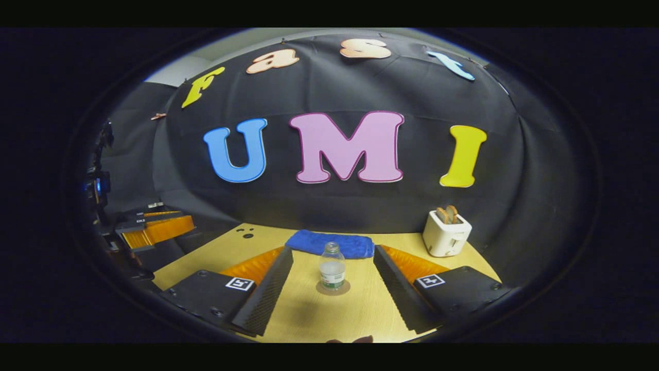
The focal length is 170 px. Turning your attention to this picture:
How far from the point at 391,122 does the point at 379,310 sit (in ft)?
2.368

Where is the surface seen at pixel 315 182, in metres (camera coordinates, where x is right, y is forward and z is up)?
(-0.063, 0.680, 0.033)

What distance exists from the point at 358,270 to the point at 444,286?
0.519 meters

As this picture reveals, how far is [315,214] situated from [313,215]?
1.2 cm

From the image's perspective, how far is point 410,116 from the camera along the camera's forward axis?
554 millimetres

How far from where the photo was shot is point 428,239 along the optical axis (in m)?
0.618

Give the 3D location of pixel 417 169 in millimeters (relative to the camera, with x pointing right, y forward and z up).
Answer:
(366, 617, 97)

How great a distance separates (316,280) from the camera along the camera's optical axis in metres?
0.472

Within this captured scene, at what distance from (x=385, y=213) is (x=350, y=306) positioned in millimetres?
474

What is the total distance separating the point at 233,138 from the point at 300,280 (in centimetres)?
73.4

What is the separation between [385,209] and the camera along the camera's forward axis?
2.281 ft

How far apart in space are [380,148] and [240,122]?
0.629 meters

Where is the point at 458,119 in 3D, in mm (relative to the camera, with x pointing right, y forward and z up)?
(590, 520, 365)

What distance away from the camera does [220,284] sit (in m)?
0.069

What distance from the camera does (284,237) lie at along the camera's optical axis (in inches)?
30.18

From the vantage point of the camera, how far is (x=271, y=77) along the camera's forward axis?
0.554 metres

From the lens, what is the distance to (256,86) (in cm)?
56.0

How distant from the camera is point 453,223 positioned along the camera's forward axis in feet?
1.832
